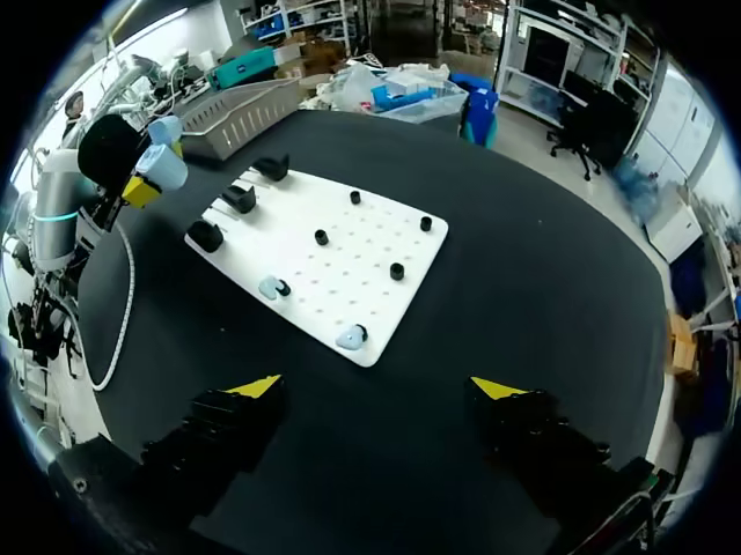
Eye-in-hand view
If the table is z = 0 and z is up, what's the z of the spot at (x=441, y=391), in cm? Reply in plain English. Relative to the table, the height of the spot at (x=441, y=391) is 0.0cm.
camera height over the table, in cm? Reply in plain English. The camera is 19.3cm above the table.
